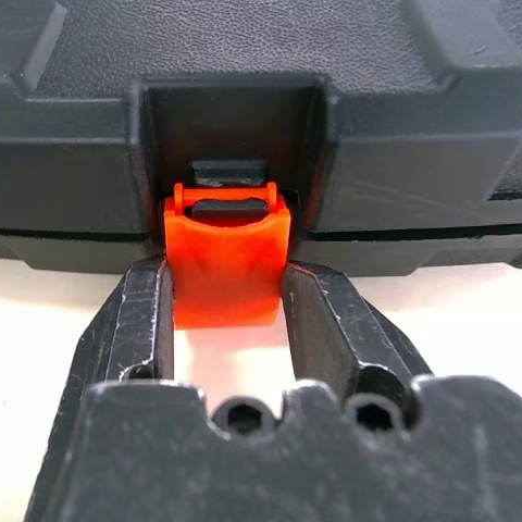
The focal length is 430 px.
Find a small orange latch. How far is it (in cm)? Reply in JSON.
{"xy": [223, 262], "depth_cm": 9.5}
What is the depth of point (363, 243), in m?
0.097
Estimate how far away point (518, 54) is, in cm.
7.4
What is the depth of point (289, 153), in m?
0.087
